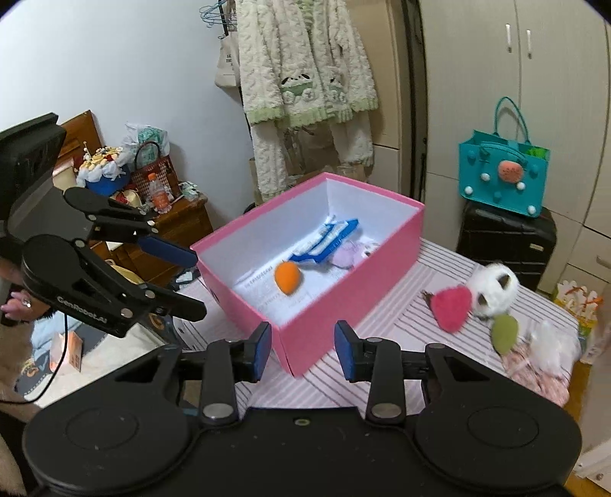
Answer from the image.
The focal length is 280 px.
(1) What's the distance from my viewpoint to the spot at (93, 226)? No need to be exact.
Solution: I'd say 7 inches.
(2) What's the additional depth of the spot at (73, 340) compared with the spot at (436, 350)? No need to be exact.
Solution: 22 inches, approximately.
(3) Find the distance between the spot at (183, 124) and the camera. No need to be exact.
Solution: About 49 inches.
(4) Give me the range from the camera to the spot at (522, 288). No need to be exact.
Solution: The depth is 14 inches.
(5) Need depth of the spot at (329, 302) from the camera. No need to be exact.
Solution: It's 12 inches away.
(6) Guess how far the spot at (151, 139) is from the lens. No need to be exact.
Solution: I'd estimate 42 inches.
